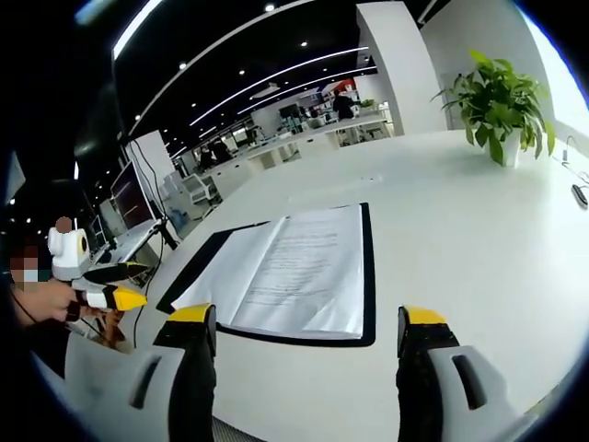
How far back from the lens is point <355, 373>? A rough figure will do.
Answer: Point <355, 373> sits 15 cm from the camera.
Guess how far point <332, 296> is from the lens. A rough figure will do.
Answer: The distance from the camera to point <332, 296> is 23 cm.
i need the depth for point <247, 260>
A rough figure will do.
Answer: Point <247, 260> has a depth from the camera of 39 cm.
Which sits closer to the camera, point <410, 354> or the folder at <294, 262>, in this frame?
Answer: Comparing point <410, 354> and the folder at <294, 262>, the smaller distance from the camera belongs to point <410, 354>.
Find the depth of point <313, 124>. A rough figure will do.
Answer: The picture puts point <313, 124> at a depth of 337 cm.
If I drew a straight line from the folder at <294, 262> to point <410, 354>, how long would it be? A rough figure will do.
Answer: Taking depth into account, the folder at <294, 262> and point <410, 354> are 25 cm apart.
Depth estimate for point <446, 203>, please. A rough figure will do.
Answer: Point <446, 203> lies at roughly 32 cm from the camera.
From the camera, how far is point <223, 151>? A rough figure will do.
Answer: Point <223, 151> appears at a camera distance of 460 cm.
